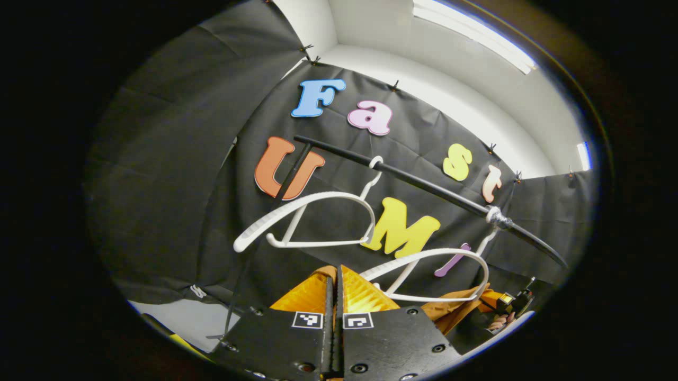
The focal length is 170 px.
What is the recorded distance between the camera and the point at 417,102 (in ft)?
2.369

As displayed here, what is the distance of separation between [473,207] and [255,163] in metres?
0.768

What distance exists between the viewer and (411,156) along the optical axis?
699 millimetres

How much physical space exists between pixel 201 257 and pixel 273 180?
2.213 feet

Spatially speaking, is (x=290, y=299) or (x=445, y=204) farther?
(x=445, y=204)

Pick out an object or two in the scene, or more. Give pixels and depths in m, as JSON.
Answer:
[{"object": "black rail", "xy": [424, 185], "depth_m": 0.221}]

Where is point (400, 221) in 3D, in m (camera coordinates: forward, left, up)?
(0.650, -0.253, -0.129)

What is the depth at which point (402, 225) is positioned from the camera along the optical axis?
2.128 feet

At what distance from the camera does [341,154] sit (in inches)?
11.65

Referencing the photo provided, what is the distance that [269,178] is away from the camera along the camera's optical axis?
67.8 centimetres

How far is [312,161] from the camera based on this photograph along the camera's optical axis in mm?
675

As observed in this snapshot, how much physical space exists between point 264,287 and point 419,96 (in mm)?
1493

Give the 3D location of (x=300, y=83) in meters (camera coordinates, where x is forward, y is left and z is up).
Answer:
(0.705, 0.204, 0.663)

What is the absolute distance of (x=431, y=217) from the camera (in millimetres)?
647

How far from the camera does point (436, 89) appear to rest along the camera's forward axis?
807 mm

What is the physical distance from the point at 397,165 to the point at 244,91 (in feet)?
2.654

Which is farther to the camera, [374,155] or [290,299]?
[374,155]
